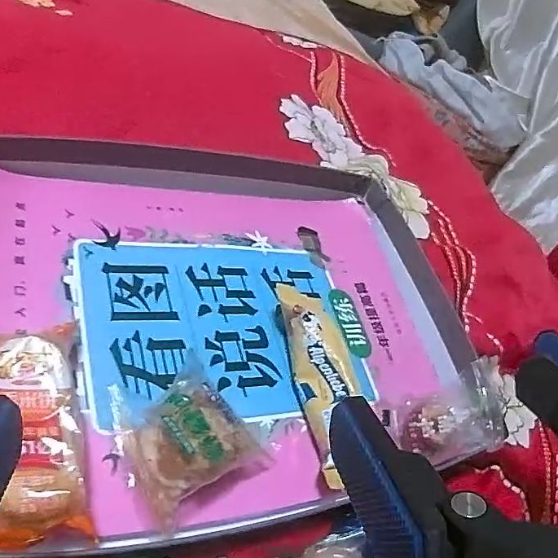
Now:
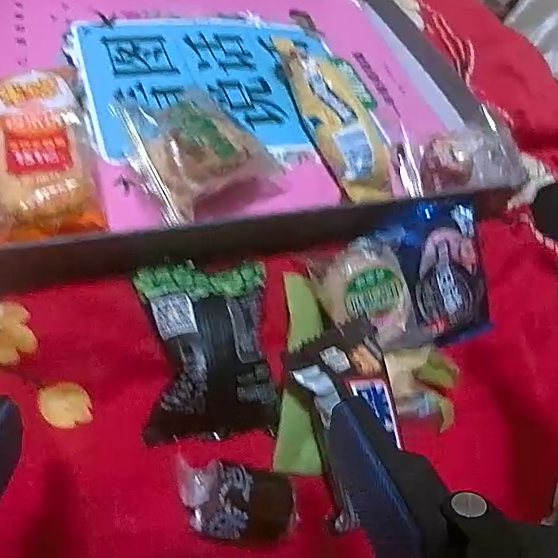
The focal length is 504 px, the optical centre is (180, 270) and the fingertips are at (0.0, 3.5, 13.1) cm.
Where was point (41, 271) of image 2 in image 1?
out of view
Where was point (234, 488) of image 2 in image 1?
out of view
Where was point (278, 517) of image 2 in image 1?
out of view
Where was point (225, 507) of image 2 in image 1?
out of view
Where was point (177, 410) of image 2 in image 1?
out of view
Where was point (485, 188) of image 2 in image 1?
[463, 458]
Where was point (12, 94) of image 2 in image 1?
[7, 362]
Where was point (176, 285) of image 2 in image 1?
out of view
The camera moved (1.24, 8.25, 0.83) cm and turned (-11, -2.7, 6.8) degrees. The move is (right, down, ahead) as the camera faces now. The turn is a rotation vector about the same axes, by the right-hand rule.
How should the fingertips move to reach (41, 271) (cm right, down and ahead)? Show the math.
In image 1: out of view, so can't triangulate
Estimated depth ≈ 17.0 cm
Right of the camera = (x - centre x) × depth / focal length = (41 - 180) × 17.0 / 504 = -4.7 cm
Down from the camera = (y - centre y) × depth / focal length = (271 - 270) × 17.0 / 504 = 0.0 cm
Offset = (right, down, depth) - fingertips = (-4.7, 0.0, 17.0) - (0.0, 3.5, 13.1) = (-4.7, -3.5, 3.9) cm
If I closed now, would that point be between the fingertips? no
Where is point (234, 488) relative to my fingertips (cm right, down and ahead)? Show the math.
In image 1: out of view, so can't triangulate
Estimated depth ≈ 15.0 cm
Right of the camera ≈ 1.7 cm
Down from the camera ≈ 7.0 cm
Offset = (right, down, depth) - fingertips = (1.7, 7.0, 15.0) - (0.0, 3.5, 13.1) = (1.7, 3.5, 1.9) cm
If I closed now, would that point be between the fingertips? no
